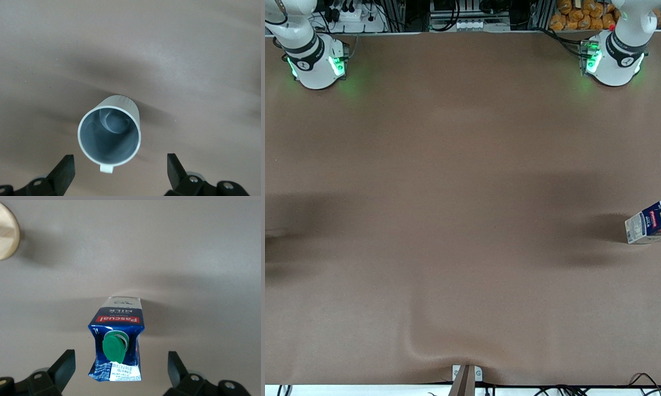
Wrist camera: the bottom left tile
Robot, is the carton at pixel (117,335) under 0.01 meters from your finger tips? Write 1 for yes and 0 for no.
0

